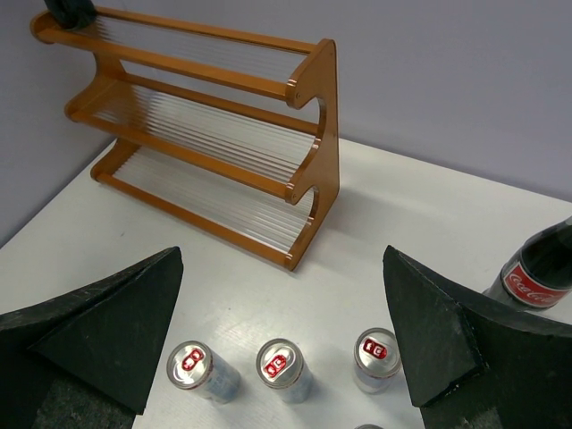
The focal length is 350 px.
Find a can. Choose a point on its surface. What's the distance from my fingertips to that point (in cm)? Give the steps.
Where the fingertips would meet: pixel (280, 255), depth ≈ 14.9 cm
Can: pixel (197, 370), depth ≈ 38.7 cm
Ahead = object depth - fingertip depth = 38.7 - 14.9 = 23.8 cm
Right of the fingertips ≈ -10.0 cm
Down from the fingertips ≈ 15.7 cm
Distance = √(ahead² + right² + down²) = √(23.8² + (-10.0)² + 15.7²) = 30.2 cm
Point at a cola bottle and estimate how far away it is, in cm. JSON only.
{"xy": [534, 279], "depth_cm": 35.6}
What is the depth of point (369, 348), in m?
0.38
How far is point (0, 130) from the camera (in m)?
0.64
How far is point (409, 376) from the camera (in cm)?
11.4
